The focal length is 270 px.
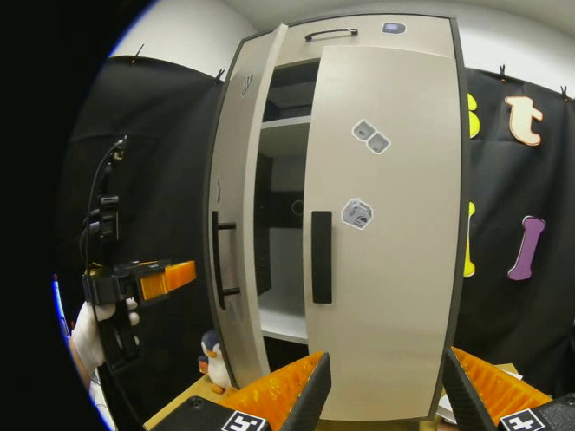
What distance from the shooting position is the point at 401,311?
1.126ft

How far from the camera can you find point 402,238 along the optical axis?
13.74 inches

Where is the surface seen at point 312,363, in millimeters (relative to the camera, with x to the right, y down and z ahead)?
(8, 93, 126)

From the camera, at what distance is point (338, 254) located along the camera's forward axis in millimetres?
378

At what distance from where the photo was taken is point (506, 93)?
0.690 metres

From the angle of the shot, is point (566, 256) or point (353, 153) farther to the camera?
point (566, 256)

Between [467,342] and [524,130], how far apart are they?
106.5 cm

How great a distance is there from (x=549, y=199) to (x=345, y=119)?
3.067ft

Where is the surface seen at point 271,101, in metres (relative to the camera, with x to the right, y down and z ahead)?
(-0.089, -0.407, 0.737)

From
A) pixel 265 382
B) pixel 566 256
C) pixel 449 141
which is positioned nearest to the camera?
pixel 265 382

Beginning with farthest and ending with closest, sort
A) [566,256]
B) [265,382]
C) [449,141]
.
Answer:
[566,256], [449,141], [265,382]

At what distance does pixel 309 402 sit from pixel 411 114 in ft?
1.369

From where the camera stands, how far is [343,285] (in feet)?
1.221

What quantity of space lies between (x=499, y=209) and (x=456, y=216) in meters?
0.658

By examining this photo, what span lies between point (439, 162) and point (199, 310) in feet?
2.974

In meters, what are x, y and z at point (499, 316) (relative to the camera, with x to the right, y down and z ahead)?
(0.815, 0.437, 0.707)

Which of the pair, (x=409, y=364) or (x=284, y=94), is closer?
(x=409, y=364)

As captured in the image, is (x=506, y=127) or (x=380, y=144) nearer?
(x=380, y=144)

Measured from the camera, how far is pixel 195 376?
876mm

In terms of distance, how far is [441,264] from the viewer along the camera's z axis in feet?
1.073

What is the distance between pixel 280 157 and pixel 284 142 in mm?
160

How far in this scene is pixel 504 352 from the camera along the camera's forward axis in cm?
66.7

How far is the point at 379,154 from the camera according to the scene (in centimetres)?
36.1
